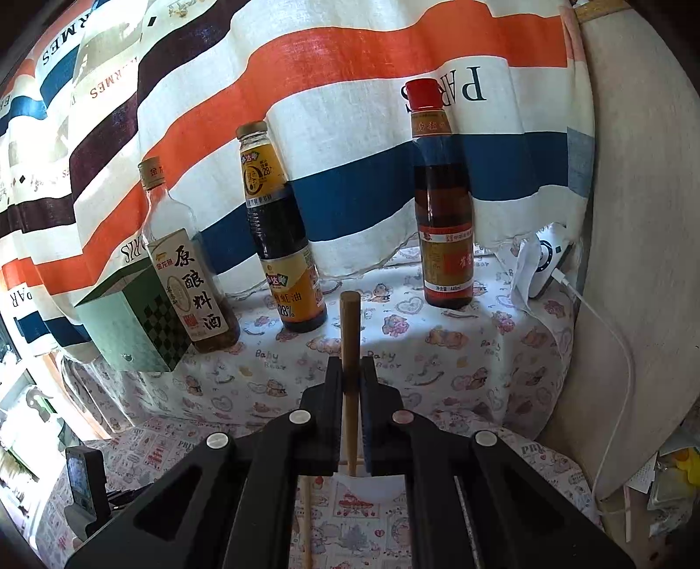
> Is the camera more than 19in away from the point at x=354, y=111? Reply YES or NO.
NO
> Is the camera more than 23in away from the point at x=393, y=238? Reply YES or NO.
NO
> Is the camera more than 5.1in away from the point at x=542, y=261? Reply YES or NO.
YES
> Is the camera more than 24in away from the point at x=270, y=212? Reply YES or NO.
NO
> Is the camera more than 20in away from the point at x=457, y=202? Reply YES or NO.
NO
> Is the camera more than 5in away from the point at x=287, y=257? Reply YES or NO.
YES
